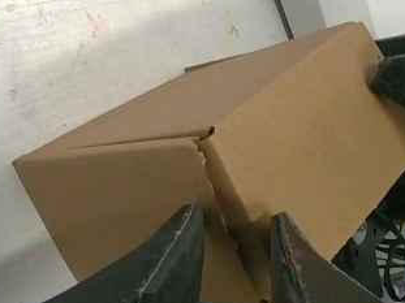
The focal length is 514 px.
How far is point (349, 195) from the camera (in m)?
0.177
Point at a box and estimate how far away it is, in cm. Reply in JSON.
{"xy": [229, 149], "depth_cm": 14.2}
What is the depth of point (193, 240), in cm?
12.3
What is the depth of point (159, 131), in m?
0.157
